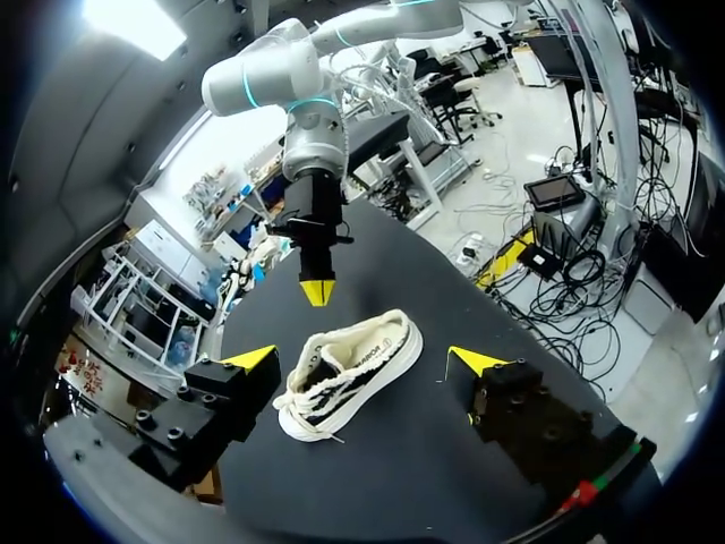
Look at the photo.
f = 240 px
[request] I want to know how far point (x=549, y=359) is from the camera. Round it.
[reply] 20 centimetres
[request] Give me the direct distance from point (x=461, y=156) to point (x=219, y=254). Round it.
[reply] 375 centimetres
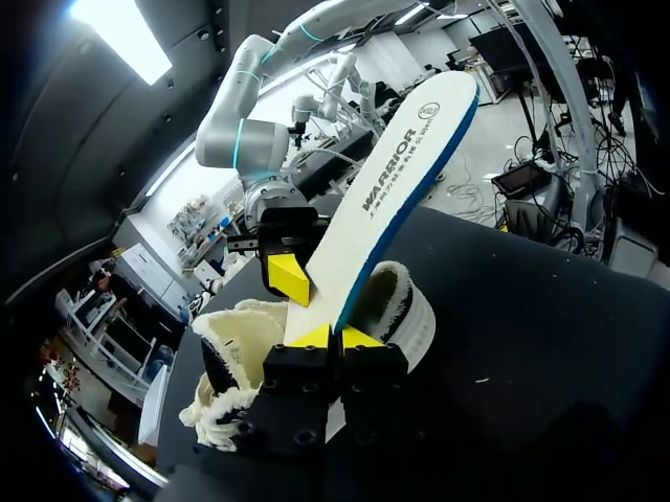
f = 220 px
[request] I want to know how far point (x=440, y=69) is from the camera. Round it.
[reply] 403 centimetres
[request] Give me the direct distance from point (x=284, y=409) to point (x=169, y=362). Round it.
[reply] 348 centimetres
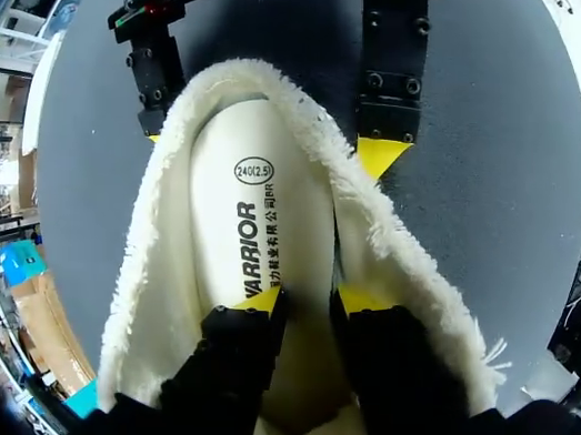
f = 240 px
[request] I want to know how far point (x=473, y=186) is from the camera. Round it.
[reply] 10 centimetres
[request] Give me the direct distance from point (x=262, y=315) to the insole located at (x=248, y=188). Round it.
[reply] 5 centimetres
